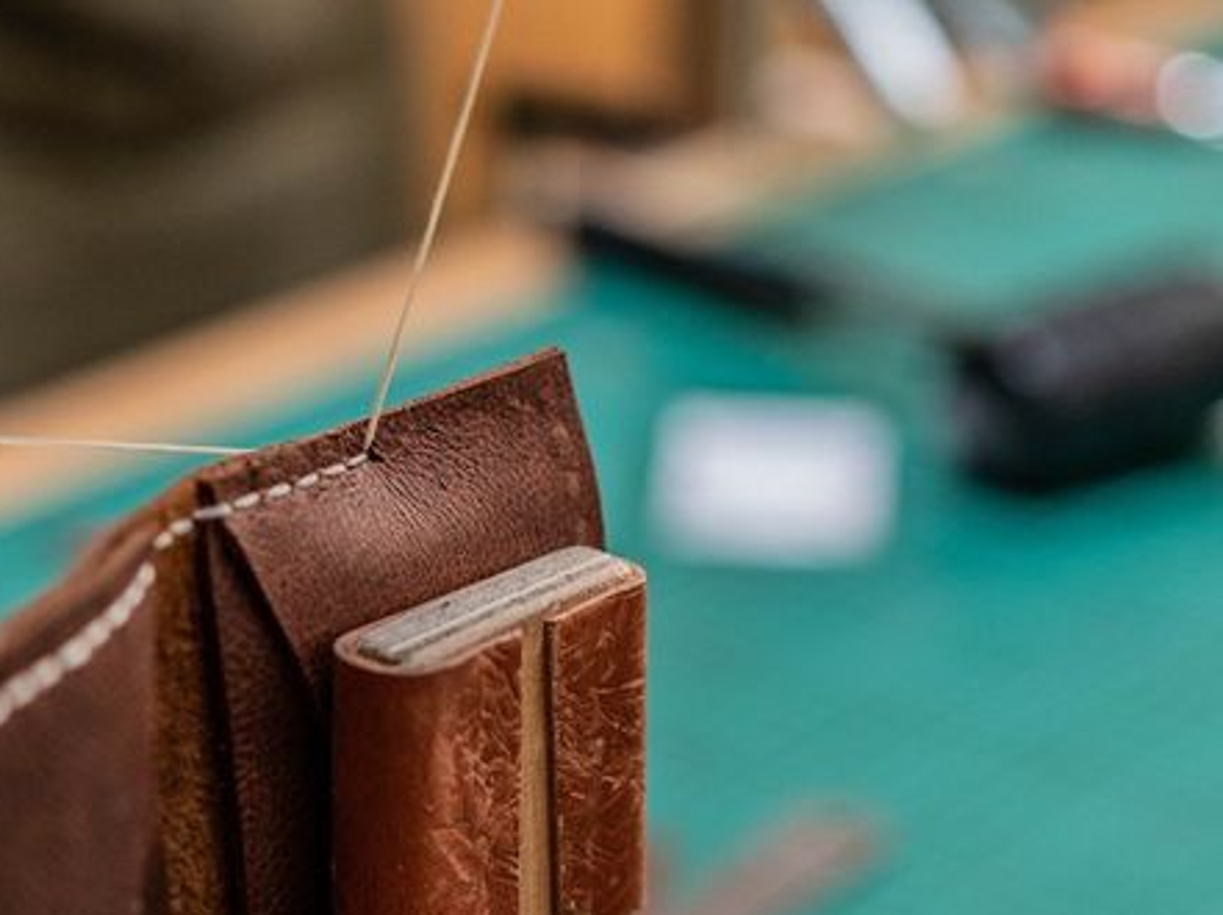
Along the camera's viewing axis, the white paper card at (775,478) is 1055 mm out.
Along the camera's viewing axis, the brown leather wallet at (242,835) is 430 mm out.
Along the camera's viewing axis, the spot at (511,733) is 432 mm out.
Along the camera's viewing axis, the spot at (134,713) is 411 mm out.
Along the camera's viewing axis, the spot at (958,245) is 1219 mm out.
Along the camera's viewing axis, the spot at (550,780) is 442 mm out.
